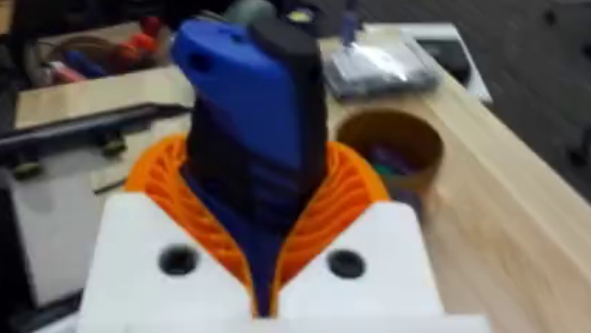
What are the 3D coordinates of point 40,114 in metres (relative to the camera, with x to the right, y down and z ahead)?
(-0.454, -0.091, 0.877)

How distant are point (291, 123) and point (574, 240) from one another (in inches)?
25.81

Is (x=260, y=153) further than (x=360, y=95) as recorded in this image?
No

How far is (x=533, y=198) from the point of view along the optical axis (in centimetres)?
76.1

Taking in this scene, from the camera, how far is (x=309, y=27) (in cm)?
94.8

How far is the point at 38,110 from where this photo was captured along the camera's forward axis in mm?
884

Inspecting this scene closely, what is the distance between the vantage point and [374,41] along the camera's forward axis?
3.380 feet

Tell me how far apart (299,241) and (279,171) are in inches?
1.12

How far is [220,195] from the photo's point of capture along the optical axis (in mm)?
172

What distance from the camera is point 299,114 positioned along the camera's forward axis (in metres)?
0.163

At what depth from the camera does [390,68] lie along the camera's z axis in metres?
0.947

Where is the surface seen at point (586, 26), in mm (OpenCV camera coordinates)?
(1546, -757, 2863)

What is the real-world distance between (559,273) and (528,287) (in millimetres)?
50

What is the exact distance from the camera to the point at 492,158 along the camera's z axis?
32.34 inches

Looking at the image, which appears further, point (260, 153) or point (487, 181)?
point (487, 181)

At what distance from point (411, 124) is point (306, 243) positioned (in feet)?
1.967

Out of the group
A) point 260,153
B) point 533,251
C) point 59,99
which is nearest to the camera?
point 260,153

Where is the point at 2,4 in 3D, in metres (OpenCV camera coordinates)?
(-0.814, -0.448, 1.336)

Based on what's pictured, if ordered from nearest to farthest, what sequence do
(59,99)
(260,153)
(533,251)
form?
(260,153)
(533,251)
(59,99)

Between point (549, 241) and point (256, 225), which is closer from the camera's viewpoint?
point (256, 225)

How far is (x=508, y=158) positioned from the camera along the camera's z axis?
32.41 inches

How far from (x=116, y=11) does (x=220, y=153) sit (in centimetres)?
237.5
